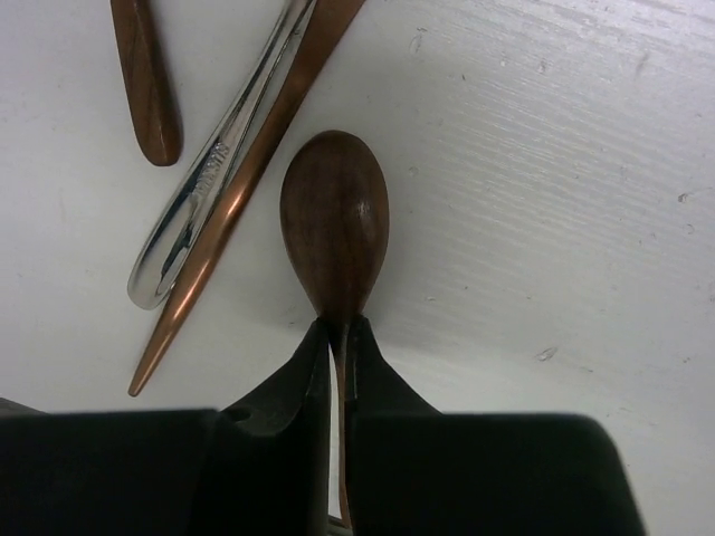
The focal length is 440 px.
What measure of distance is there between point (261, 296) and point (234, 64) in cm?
7.2

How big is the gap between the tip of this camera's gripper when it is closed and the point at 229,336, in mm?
44

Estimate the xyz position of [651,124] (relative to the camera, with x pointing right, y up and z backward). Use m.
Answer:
(0.073, 0.037, -0.109)

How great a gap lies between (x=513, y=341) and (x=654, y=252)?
0.048 metres

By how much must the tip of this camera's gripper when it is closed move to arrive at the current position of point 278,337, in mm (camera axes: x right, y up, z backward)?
(-24, -5, -8)

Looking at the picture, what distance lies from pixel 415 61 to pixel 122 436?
0.353 ft

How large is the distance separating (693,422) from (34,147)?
23.4 centimetres

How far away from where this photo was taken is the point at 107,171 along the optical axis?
0.139 metres

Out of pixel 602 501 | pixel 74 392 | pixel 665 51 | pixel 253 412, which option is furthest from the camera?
pixel 74 392

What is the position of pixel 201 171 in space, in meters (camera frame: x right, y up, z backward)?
(-0.048, 0.030, -0.134)

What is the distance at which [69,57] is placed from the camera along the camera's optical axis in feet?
0.412

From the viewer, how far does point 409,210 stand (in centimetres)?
12.9

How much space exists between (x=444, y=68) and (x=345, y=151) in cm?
3.2

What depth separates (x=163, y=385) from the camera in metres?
0.177

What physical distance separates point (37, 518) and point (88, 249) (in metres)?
0.147

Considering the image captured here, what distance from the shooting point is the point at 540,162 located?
11.8 centimetres

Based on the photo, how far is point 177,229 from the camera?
0.473ft

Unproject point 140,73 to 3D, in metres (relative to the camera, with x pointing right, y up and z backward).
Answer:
(-0.061, 0.055, -0.121)

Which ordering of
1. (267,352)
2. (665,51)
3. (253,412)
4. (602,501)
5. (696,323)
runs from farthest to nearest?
(267,352), (696,323), (665,51), (253,412), (602,501)

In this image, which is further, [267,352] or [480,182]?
[267,352]

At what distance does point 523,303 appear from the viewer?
5.37 inches

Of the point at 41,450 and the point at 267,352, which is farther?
the point at 267,352

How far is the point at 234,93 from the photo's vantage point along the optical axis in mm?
123

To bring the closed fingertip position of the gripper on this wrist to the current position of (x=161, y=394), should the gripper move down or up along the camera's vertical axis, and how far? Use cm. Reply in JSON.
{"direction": "down", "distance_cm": 3.2}

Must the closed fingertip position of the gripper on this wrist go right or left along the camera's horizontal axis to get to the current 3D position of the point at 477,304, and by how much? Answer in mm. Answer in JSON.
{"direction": "right", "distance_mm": 42}

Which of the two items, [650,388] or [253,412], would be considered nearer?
[253,412]

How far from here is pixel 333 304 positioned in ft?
0.433
